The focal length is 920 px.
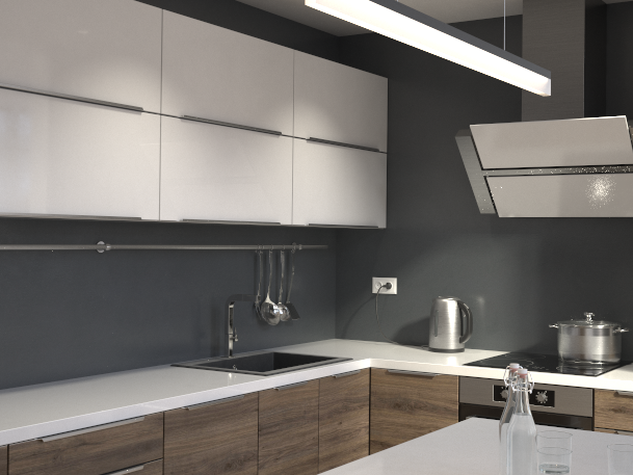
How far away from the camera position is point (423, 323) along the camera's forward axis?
4.72 meters

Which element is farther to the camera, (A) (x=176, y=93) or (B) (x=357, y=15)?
(A) (x=176, y=93)

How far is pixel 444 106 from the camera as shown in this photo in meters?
4.66

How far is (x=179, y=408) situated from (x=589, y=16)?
2.42 meters

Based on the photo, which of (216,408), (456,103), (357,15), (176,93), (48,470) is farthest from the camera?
(456,103)

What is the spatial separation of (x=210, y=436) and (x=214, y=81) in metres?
1.40

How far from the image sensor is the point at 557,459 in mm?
1954

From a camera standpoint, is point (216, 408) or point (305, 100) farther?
point (305, 100)

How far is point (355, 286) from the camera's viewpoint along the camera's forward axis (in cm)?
496

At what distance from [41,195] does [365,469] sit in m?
1.51

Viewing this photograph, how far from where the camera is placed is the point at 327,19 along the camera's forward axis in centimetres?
465

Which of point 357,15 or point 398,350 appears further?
point 398,350

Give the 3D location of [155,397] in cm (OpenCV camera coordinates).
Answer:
(-54, 54, 317)

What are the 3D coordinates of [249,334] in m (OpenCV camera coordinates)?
(-0.31, 0.46, 4.45)

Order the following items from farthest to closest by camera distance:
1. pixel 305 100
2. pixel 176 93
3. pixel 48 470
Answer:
1. pixel 305 100
2. pixel 176 93
3. pixel 48 470

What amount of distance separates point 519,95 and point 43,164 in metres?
2.35

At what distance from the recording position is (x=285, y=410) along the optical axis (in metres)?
3.69

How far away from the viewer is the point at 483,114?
4536 millimetres

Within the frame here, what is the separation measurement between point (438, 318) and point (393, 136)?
103cm

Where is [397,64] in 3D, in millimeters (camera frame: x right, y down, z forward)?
(427, -908, 4827)

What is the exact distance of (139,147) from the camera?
11.2 ft

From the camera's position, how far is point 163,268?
3977mm

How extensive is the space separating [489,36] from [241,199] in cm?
157
